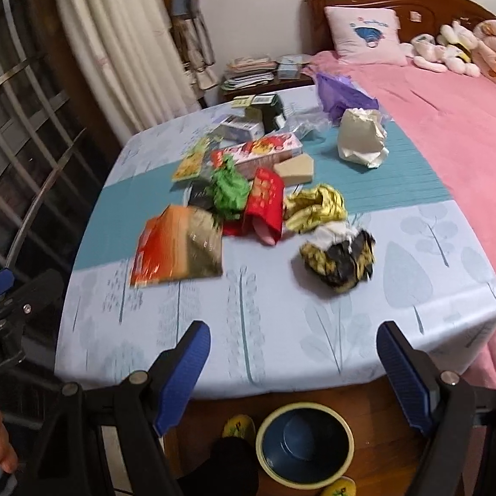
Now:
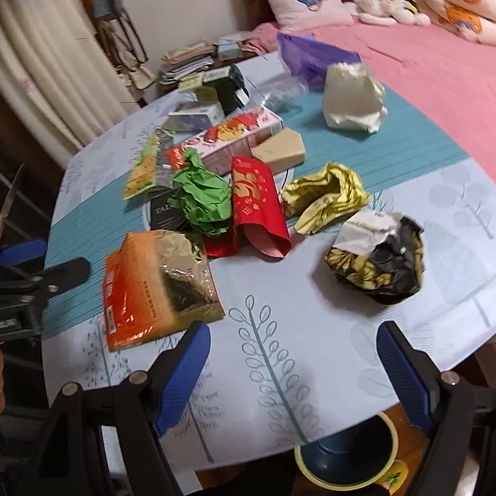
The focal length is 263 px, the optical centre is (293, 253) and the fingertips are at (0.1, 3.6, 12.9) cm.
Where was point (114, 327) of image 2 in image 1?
[140, 268]
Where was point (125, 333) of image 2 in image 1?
[147, 275]
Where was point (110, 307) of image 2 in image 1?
[142, 253]
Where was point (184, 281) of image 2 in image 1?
[201, 246]
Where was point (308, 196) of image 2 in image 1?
[302, 205]
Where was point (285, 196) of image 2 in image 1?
[286, 202]
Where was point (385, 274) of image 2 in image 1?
[331, 262]
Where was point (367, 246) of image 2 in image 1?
[328, 244]
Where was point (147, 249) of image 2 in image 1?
[181, 219]
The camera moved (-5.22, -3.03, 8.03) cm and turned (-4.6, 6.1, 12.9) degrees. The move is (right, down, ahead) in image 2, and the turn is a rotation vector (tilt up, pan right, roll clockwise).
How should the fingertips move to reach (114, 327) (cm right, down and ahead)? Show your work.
Same point in image 1: (140, 268)
Lens distortion: too large to triangulate
Depth by eye ≈ 22.1 cm
Right of the camera ≈ -18.8 cm
Down from the camera ≈ 7.8 cm
Offset = (right, down, depth) - fingertips = (-18.8, 7.8, 22.1) - (0.1, 3.6, 12.9) = (-18.9, 4.2, 9.2) cm
Between the fingers? no
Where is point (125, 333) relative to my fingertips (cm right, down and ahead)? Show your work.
Same point in image 1: (147, 275)
Lens distortion: too large to triangulate
Depth by eye ≈ 21.7 cm
Right of the camera ≈ -17.0 cm
Down from the camera ≈ 8.0 cm
Offset = (right, down, depth) - fingertips = (-17.0, 8.0, 21.7) - (0.1, 3.6, 12.9) = (-17.1, 4.4, 8.8) cm
Between the fingers? no
